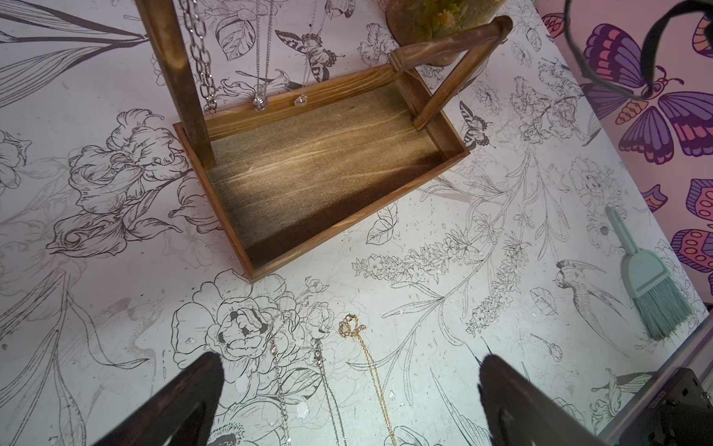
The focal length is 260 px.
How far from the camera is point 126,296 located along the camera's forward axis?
0.22m

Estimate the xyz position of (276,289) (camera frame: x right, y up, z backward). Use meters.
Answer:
(-0.079, -0.060, -0.257)

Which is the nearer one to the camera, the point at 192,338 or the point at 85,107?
the point at 192,338

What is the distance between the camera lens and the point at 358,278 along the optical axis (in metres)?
0.29

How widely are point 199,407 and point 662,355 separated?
62.7 cm

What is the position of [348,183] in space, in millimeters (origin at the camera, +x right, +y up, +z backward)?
(-10, 44, -314)

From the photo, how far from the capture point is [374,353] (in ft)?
0.89

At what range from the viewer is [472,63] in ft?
0.91

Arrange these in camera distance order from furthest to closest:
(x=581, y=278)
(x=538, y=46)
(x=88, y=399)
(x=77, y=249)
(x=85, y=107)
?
(x=538, y=46)
(x=581, y=278)
(x=85, y=107)
(x=77, y=249)
(x=88, y=399)

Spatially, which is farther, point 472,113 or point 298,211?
point 472,113

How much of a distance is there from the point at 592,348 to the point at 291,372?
40.8 centimetres

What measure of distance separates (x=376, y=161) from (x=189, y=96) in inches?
8.28

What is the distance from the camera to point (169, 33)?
0.14m

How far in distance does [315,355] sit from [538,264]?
33.4 centimetres

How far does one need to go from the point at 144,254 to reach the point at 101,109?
144 mm

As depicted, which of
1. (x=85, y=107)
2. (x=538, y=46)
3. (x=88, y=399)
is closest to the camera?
(x=88, y=399)

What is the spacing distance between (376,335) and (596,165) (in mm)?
539

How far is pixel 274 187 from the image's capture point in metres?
0.28

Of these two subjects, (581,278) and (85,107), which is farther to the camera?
(581,278)

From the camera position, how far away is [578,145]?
51.0cm

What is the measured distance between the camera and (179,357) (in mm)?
217

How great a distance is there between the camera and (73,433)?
18.5cm

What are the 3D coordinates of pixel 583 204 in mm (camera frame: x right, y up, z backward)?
(391, 30, -461)
